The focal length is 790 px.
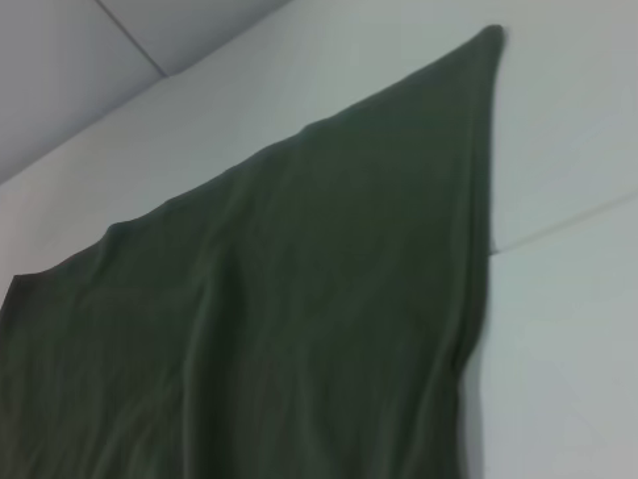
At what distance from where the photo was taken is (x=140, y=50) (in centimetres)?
102.4

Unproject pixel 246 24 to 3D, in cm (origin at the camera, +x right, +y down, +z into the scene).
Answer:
(-8.5, -25.6, 96.6)

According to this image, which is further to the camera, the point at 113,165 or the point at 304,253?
the point at 113,165

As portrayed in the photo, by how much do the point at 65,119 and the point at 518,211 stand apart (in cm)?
86.5

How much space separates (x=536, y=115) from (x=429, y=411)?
0.20 meters

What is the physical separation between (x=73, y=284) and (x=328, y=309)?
362 mm

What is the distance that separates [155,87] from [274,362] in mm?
685

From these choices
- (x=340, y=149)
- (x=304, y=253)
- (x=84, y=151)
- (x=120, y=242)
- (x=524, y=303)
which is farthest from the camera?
(x=84, y=151)

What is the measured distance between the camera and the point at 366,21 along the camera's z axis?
0.74m

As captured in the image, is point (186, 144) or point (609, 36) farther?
point (186, 144)

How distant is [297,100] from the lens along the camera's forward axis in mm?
703

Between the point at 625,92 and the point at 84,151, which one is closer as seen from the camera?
the point at 625,92

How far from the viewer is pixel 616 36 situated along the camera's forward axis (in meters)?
0.46

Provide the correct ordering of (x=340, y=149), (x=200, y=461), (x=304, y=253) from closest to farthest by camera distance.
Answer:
(x=200, y=461), (x=304, y=253), (x=340, y=149)

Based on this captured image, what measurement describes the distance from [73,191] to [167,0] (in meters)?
0.25

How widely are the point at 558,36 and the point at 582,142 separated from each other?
0.12 meters

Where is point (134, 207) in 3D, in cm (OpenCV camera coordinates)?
(-17.5, -3.1, 77.6)

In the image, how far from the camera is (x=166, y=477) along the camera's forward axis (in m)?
0.43

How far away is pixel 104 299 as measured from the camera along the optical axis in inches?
25.84

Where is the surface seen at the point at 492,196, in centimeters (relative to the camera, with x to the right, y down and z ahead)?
(9.2, -2.3, 41.9)

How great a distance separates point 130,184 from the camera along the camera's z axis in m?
0.83

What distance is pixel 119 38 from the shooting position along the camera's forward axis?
3.336ft

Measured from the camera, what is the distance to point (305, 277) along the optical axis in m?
0.48
